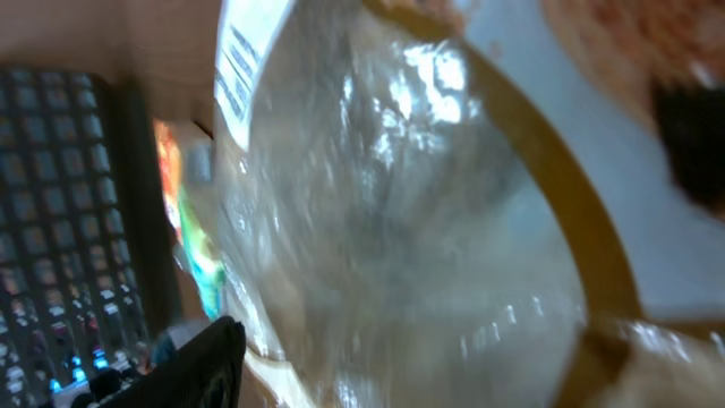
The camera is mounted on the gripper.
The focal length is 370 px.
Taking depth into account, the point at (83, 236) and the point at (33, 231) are 4.1cm apart.
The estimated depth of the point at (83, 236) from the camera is 38.9cm.
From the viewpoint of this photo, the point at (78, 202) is 38.0cm away.
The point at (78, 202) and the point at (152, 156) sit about 8.7cm from each other.
